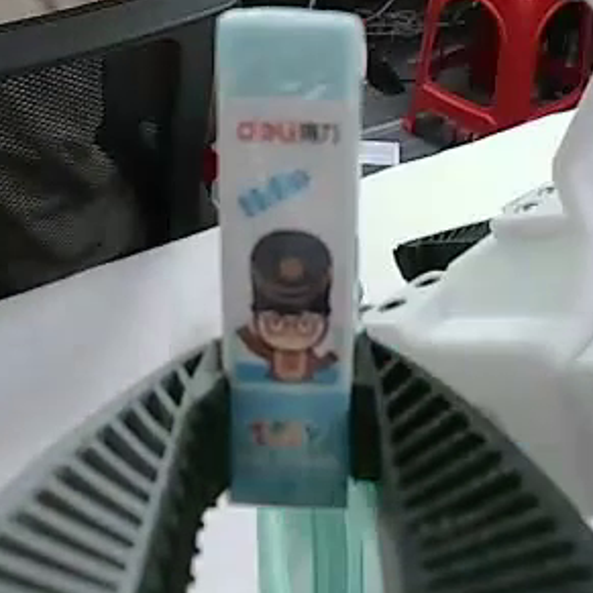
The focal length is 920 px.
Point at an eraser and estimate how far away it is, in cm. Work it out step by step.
Position in the image: (292, 223)
Edges: (278, 506), (293, 12)
Size in the image = √((293 - 278)² + (506 - 12)²) = 494 px
True size ≈ 6.7 cm
Depth = focal length · true size / size in the image = 920 · 6.7 / 494 = 12.5 cm
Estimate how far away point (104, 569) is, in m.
0.087
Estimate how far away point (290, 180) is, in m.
0.119
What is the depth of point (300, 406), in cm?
12.4
